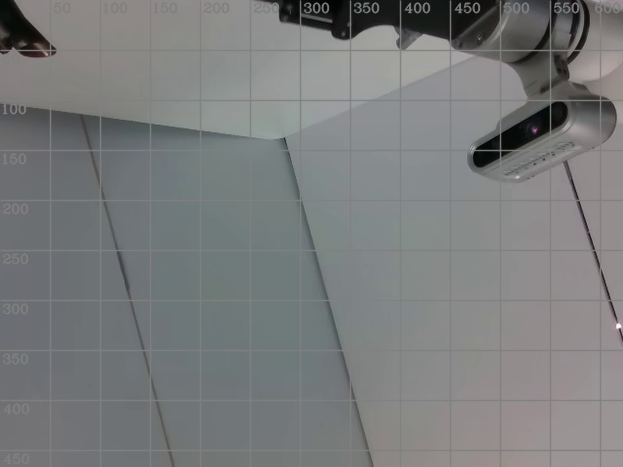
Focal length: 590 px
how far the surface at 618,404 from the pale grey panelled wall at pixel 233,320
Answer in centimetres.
51.7 centimetres.
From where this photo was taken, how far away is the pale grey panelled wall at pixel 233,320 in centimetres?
79.5 centimetres.
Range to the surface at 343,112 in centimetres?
94.7 centimetres.
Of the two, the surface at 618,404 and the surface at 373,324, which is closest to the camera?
The surface at 618,404.
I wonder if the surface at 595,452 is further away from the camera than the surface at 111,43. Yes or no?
Yes.
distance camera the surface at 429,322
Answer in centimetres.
89.8 centimetres.
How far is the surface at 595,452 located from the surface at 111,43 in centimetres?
76.9 centimetres.
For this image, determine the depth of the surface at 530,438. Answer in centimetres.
83.4 centimetres.
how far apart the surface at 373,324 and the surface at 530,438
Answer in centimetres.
27.3 centimetres.
